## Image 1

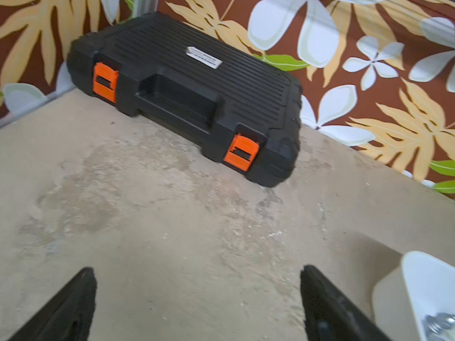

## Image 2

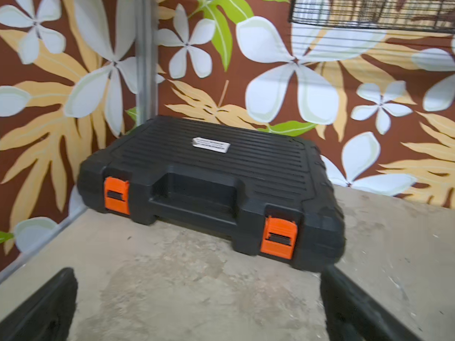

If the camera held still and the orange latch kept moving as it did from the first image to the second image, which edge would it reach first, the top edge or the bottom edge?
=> the bottom edge
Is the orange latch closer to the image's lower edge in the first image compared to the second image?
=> no
